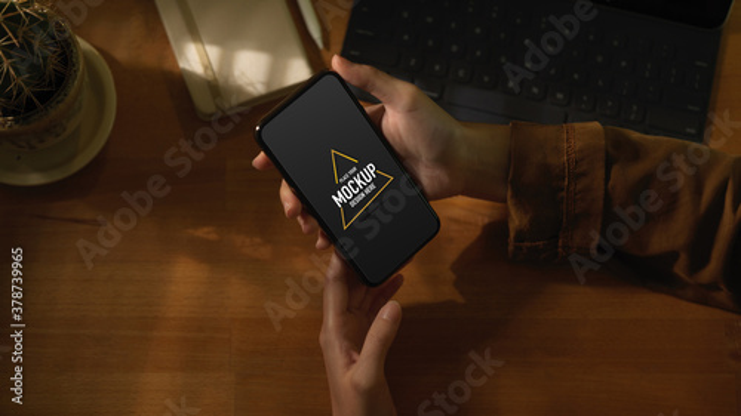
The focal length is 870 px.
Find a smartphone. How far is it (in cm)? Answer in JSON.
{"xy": [347, 176], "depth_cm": 64.0}
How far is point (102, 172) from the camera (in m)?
0.677
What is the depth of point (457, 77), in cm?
68.9
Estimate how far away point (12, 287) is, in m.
0.658
